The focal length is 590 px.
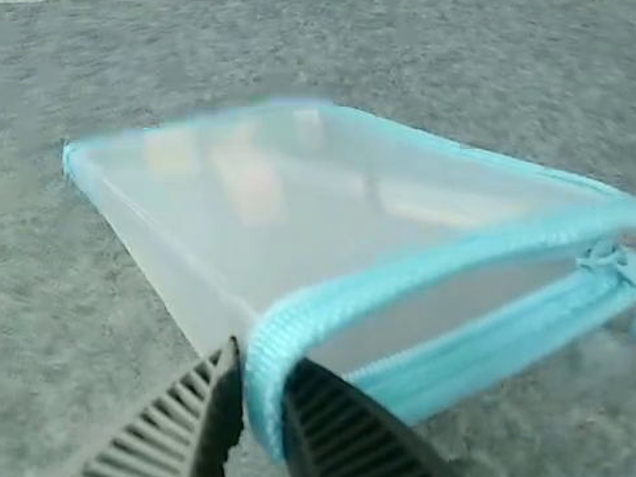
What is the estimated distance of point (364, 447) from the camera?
9.2 centimetres

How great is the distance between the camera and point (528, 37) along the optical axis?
30.4 centimetres

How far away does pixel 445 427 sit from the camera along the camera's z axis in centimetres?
19.2

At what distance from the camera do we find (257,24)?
0.323 metres

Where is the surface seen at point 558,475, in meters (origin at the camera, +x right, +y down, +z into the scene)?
(0.075, 0.073, 0.184)

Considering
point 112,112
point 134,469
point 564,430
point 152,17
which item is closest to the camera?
point 134,469

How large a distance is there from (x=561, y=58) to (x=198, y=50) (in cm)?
18.1

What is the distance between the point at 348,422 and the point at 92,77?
257mm

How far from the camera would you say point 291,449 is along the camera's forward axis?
0.103 meters

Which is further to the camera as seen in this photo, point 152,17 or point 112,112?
point 152,17

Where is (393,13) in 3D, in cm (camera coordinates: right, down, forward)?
(4.0, -12.1, 32.6)

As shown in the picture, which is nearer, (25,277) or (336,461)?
(336,461)

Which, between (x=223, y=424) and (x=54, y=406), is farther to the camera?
(x=54, y=406)

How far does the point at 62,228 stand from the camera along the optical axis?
0.240 m

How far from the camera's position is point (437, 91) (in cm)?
28.7

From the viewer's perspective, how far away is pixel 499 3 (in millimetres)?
323

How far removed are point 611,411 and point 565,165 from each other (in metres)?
0.106

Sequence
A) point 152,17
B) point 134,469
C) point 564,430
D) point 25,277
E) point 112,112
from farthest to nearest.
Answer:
point 152,17 > point 112,112 > point 25,277 > point 564,430 > point 134,469

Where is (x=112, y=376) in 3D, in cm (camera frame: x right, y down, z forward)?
(-7.1, 4.8, 20.3)

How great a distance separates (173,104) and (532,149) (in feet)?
0.545

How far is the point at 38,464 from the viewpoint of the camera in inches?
7.32

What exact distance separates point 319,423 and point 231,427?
2.1 centimetres

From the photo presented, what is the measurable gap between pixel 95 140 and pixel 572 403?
0.223 meters
